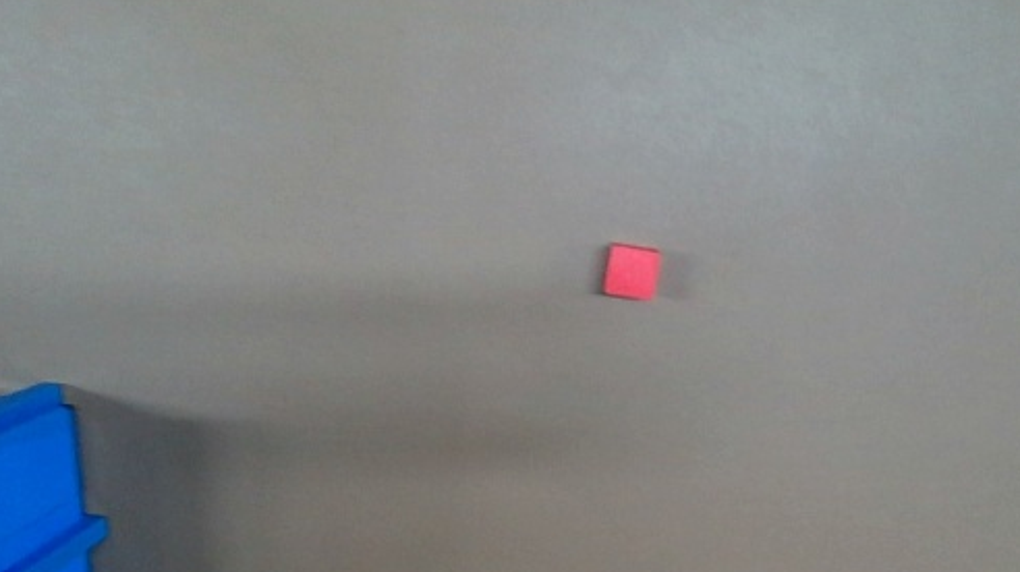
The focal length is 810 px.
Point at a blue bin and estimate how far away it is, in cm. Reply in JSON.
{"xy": [1, 570], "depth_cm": 57.4}
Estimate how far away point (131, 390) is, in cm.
65.4
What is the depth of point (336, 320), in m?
0.63
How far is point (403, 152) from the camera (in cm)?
59.2
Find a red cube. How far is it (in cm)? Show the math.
Location: (631, 272)
Opposite edges: (605, 268), (659, 276)
Apparent span = √((659 − 605)² + (276 − 268)²) = 55 px
True span ≈ 4.0 cm
Distance from the camera = focal length × true span / apparent span = 810 × 4.0 / 55 = 58.9 cm
